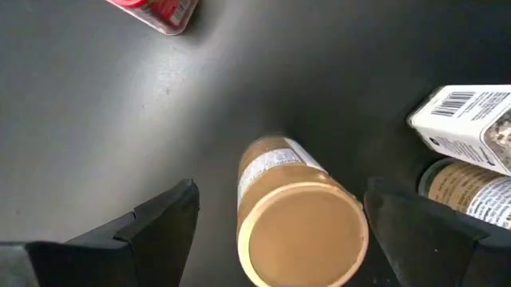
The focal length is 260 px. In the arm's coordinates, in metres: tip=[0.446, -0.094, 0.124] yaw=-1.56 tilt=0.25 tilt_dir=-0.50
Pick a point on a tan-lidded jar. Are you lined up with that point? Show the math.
Tan-lidded jar: pixel (304, 231)
Where the gripper would land: (281, 193)
Offset right in the image ≈ 0.006 m
Offset up in the image ≈ -0.011 m
Image right, in the arm's axes = (cos(yaw), sin(yaw)) = (cos(-1.56), sin(-1.56)) = (0.011, -1.000)
Image up, in the arm's axes = (-sin(yaw), cos(yaw)) = (1.000, 0.011)
Move = offset right × image right + offset up × image up = 0.006 × (0.011, -1.000) + (-0.011) × (1.000, 0.011) = (-0.011, -0.006) m
Target = tip + move = (0.446, -0.094) + (-0.011, -0.006) = (0.435, -0.100) m
Length of the move = √((-0.011)² + (-0.006)²) = 0.013 m
Lined up (within 0.02 m)? 0.013 < 0.02, so yes
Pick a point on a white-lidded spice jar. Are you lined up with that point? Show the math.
White-lidded spice jar: pixel (461, 186)
Where the gripper would land: (281, 193)
Offset right in the image ≈ 0.157 m
Offset up in the image ≈ -0.023 m (measured parallel to the ground, though from here the point appears above the landing spot)
Image right, in the arm's axes = (cos(yaw), sin(yaw)) = (cos(-1.56), sin(-1.56)) = (0.011, -1.000)
Image up, in the arm's axes = (-sin(yaw), cos(yaw)) = (1.000, 0.011)
Move = offset right × image right + offset up × image up = 0.157 × (0.011, -1.000) + (-0.023) × (1.000, 0.011) = (-0.021, -0.157) m
Target = tip + move = (0.446, -0.094) + (-0.021, -0.157) = (0.425, -0.251) m
Length of the move = √((-0.021)² + (-0.157)²) = 0.158 m
Lined up (within 0.02 m)? 0.158 ≥ 0.02, so no
